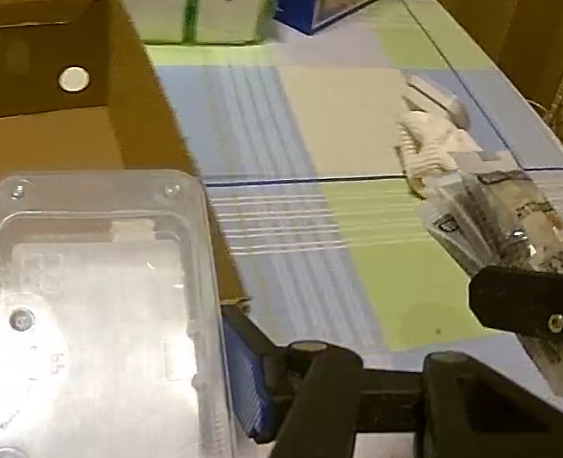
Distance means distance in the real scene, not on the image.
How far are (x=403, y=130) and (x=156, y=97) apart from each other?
0.874 ft

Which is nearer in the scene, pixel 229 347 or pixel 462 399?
pixel 462 399

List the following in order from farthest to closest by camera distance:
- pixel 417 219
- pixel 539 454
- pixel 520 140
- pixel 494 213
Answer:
pixel 520 140, pixel 417 219, pixel 494 213, pixel 539 454

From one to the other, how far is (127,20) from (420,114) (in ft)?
0.884

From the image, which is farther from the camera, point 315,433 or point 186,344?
point 186,344

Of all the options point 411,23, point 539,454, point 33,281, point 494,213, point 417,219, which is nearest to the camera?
point 539,454

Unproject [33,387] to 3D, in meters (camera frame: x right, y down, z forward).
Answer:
(-0.046, 0.031, 0.113)

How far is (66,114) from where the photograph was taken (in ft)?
1.749

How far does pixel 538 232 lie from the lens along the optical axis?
0.200m

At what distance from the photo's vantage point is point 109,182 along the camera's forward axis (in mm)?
149

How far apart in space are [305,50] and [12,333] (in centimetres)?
62.2

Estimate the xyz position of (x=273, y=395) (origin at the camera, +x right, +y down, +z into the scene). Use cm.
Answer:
(0.0, 2.9, 10.9)

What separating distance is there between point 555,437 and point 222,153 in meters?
0.486

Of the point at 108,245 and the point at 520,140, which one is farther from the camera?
the point at 520,140

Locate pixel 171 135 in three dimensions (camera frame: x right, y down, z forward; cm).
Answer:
(-6.1, -5.2, 35.3)

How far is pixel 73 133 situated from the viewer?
517mm

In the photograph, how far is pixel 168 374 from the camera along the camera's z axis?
124mm

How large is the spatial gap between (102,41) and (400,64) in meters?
0.357

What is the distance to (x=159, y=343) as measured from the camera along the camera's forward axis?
5.00 inches

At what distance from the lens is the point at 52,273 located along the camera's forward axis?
12.9 cm

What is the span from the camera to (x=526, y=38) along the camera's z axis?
3.697 feet

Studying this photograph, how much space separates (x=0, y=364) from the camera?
11.4 centimetres

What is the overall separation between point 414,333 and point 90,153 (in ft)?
0.957
